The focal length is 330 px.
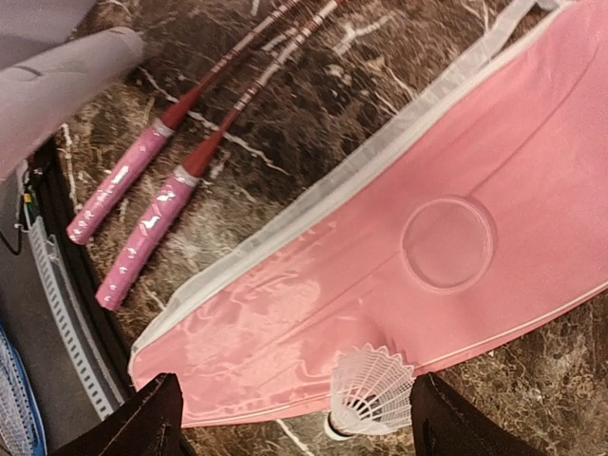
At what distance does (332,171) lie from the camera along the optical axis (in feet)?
0.802

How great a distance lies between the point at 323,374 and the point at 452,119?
0.208 m

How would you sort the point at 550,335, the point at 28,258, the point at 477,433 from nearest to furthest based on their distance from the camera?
the point at 477,433 → the point at 550,335 → the point at 28,258

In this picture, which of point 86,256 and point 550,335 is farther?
point 86,256

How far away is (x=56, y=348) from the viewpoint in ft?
1.151

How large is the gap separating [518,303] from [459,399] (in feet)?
0.518

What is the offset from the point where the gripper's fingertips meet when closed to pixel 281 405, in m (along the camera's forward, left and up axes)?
(0.141, 0.011, -0.089)

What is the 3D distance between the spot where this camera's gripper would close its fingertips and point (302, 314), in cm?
14.4

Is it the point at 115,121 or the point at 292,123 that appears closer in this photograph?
the point at 292,123

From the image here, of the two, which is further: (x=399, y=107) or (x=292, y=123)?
(x=292, y=123)

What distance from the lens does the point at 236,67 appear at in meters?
0.288

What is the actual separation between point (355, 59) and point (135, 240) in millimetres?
255

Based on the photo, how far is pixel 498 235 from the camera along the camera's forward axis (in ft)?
0.642

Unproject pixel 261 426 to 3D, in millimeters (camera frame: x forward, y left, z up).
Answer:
(247, 29, -171)

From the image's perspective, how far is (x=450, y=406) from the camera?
2.82 inches

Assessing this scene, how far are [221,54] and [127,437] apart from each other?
1.081ft

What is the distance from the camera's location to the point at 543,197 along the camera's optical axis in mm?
186

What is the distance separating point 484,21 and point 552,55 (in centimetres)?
6.9

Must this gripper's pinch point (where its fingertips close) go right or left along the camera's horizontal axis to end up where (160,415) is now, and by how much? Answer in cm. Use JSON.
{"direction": "left", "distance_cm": 4.1}

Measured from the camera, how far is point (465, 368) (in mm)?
200

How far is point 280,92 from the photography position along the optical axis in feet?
0.882

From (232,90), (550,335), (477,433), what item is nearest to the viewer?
(477,433)

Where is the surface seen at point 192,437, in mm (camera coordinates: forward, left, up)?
(269, 103, -208)

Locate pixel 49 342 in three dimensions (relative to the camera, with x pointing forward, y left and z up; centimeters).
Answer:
(35.8, 35.3, -16.3)

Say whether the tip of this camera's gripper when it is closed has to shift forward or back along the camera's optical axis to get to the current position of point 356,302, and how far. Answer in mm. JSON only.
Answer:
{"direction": "forward", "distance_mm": 132}

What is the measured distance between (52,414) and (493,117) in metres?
0.660

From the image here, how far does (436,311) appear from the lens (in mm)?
206
